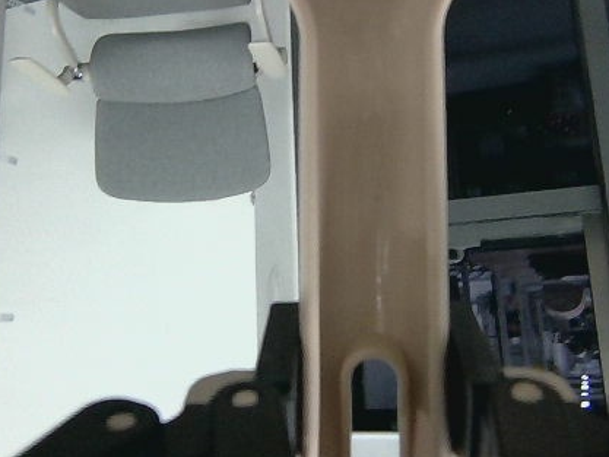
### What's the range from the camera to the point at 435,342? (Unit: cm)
Somewhere near 12.9 cm.

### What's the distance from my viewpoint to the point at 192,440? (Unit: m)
Roughly 0.106 m.

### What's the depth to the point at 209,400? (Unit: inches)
Roughly 4.2 in.

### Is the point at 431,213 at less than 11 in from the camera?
Yep.

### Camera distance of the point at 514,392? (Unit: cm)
Somewhere near 10.7 cm.

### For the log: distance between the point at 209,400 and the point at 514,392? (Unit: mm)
That's roughly 47 mm.

